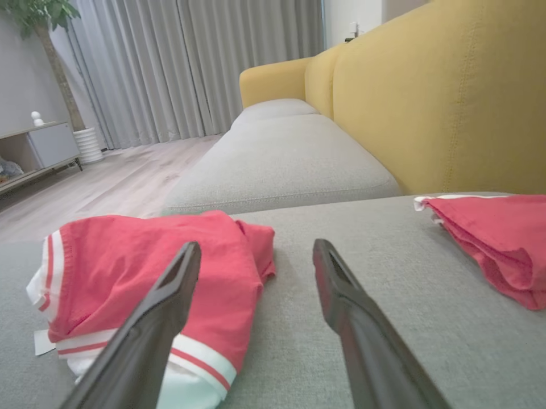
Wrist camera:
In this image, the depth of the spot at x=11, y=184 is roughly 193 centimeters.
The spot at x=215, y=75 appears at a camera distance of 345 centimeters.
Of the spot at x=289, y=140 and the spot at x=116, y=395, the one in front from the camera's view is the spot at x=116, y=395.
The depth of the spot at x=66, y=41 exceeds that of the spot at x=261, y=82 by 52 centimeters.
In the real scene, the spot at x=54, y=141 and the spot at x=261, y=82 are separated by 198 centimeters, point to point.
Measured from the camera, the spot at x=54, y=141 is 242 centimeters away.
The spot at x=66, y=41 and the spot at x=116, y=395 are 446 centimeters apart.
